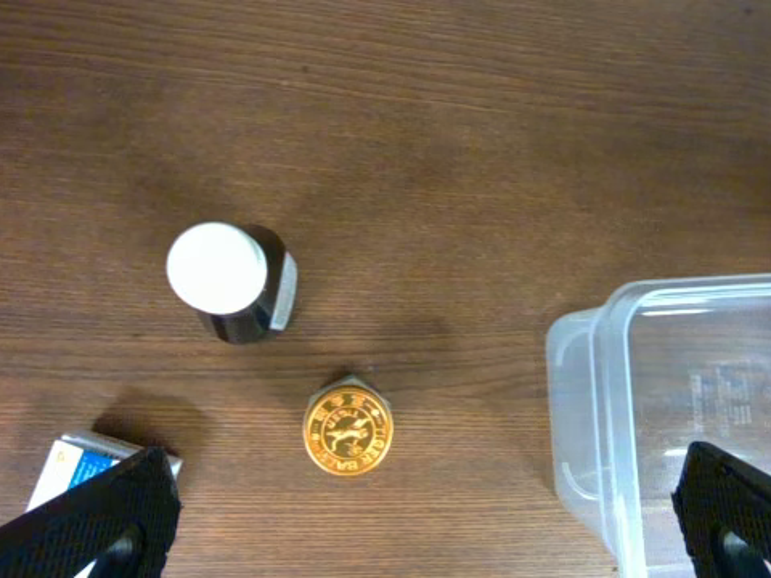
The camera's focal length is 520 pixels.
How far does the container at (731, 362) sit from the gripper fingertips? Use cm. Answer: Approximately 29.4 centimetres
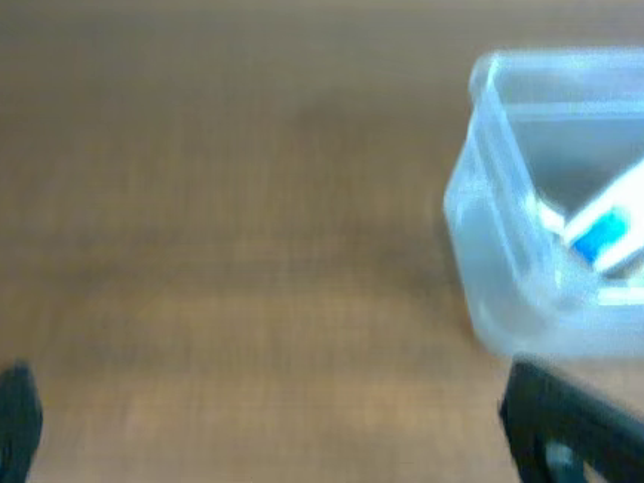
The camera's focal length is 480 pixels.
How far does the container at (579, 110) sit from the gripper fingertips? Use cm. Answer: Approximately 25.3 centimetres
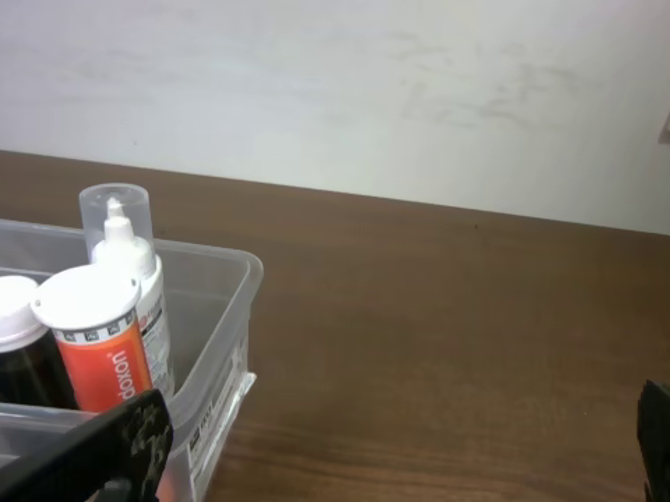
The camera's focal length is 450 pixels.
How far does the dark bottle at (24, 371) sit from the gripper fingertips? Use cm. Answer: Approximately 18.2 centimetres
